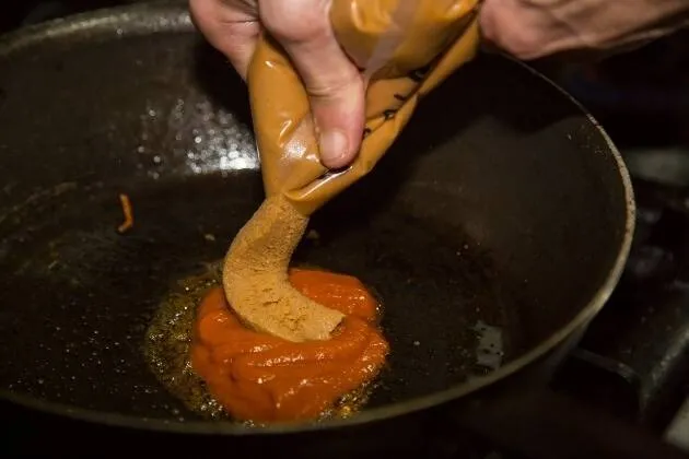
gripper opening for the orange paste swirl = 8.7 cm.
